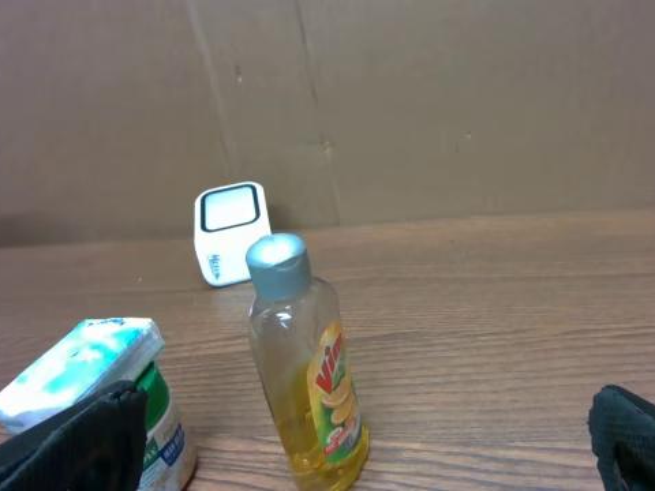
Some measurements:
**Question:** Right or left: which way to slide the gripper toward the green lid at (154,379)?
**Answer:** left

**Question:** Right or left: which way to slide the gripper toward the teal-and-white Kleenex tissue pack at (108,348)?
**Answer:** left

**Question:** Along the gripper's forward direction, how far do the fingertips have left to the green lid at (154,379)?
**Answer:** 5.4 inches

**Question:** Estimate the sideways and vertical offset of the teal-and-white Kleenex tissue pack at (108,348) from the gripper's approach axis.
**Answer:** 6.2 inches to the left / 3.5 inches down

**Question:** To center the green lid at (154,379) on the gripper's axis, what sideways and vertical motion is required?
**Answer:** 5.5 inches to the left / 4.6 inches down

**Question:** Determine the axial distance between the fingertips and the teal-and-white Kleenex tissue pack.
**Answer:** 5.2 inches

